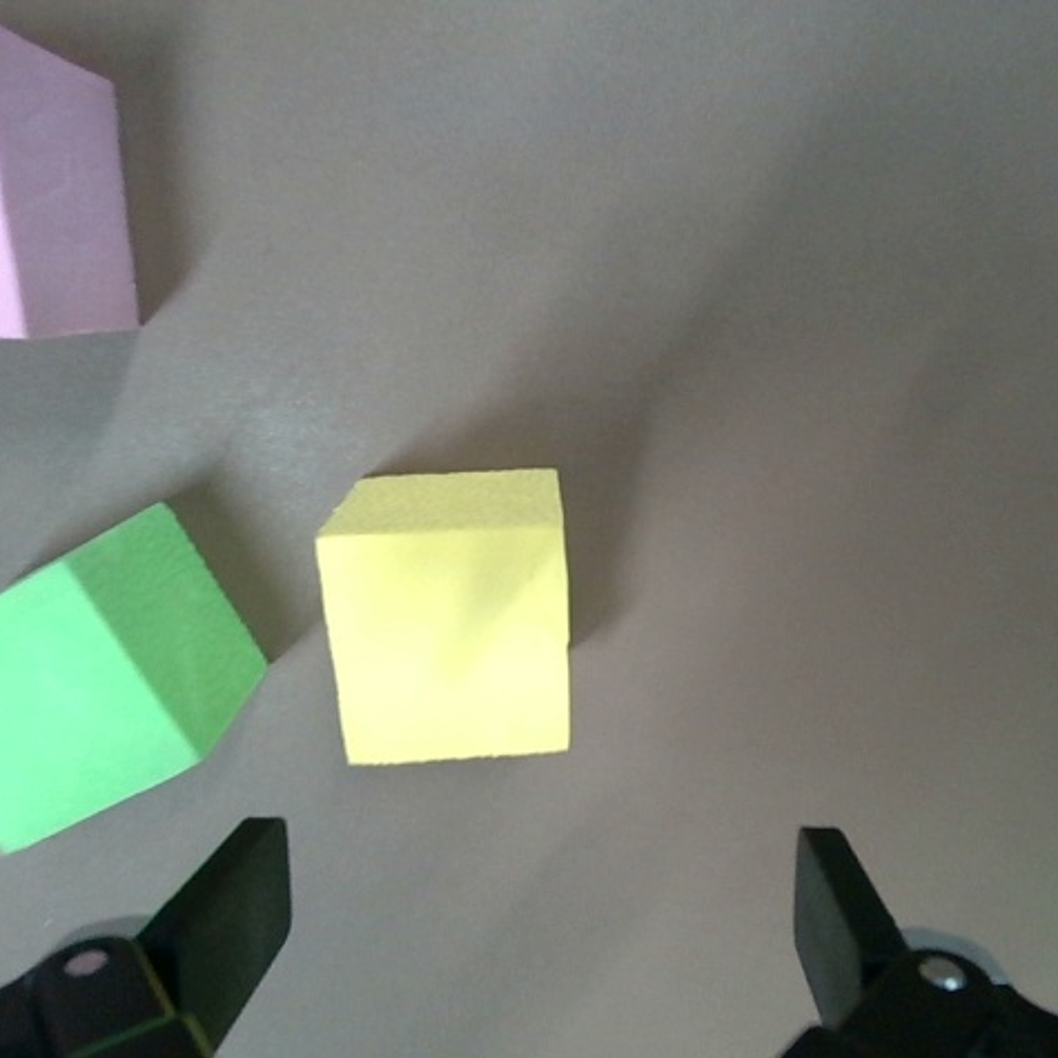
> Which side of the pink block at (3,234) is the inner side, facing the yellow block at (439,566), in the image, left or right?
right
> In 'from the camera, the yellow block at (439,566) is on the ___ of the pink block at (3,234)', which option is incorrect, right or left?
left
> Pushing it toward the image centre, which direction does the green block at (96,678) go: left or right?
right
